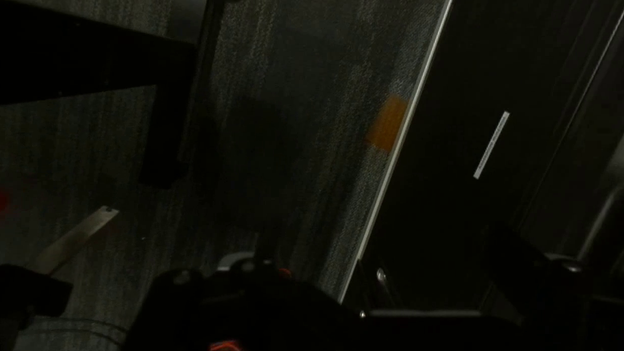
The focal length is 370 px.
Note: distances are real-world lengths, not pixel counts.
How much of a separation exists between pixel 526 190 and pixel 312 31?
0.694m

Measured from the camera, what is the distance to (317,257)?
44.49 inches

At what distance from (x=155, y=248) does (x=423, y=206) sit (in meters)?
0.797

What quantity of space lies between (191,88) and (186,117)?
7.4cm

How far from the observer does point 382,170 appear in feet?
3.508

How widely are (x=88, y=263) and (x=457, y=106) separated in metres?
1.069

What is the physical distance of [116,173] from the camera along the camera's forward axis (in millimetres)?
1008

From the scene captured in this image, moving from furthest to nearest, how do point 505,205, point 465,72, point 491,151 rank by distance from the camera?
point 465,72 > point 491,151 > point 505,205

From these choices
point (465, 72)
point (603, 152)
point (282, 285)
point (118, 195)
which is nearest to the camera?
point (282, 285)

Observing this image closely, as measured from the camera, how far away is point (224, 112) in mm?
982

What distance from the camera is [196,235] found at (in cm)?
107.8

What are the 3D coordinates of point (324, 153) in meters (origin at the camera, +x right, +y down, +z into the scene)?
(0.035, -0.061, 1.040)

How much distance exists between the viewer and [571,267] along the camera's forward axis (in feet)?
0.375

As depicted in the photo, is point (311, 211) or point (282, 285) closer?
point (282, 285)

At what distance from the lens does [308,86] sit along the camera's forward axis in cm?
98.2

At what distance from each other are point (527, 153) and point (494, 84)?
0.159 metres

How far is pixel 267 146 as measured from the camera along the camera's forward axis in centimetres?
101.9

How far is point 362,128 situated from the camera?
1028mm

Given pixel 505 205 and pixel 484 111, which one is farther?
pixel 484 111

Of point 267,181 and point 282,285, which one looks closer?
point 282,285

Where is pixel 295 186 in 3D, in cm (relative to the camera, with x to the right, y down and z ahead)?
(-4.6, 3.1, 106.0)

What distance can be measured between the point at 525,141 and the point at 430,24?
63.0 cm

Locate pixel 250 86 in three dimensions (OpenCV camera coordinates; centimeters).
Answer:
(-16.2, -23.3, 96.8)
